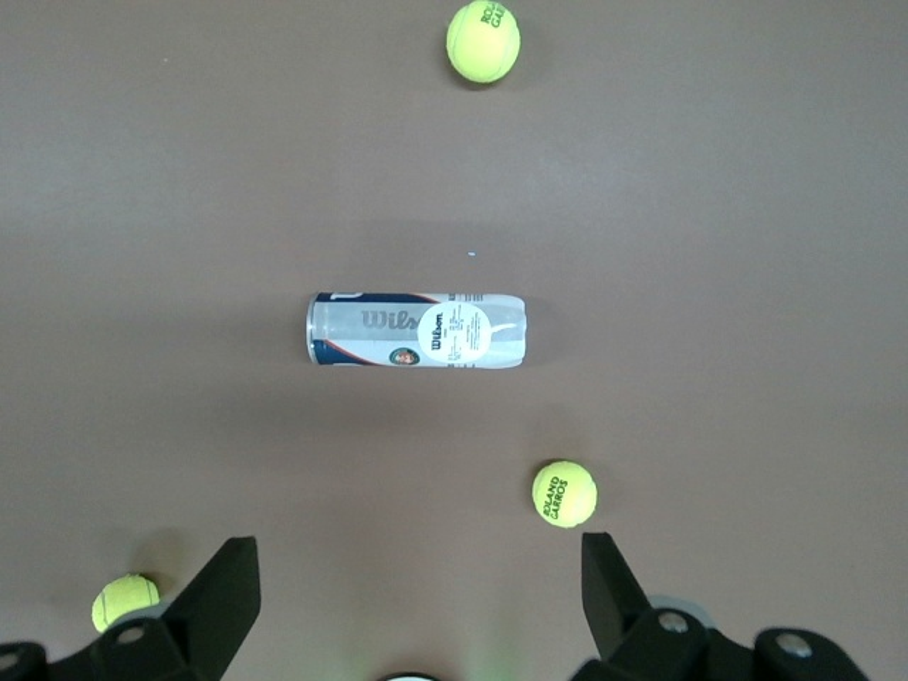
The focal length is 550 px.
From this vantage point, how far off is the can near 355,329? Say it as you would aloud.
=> Fifty-three centimetres.
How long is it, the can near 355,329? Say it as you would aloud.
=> Twenty-one centimetres.
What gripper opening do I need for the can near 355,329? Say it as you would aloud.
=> Seven centimetres.
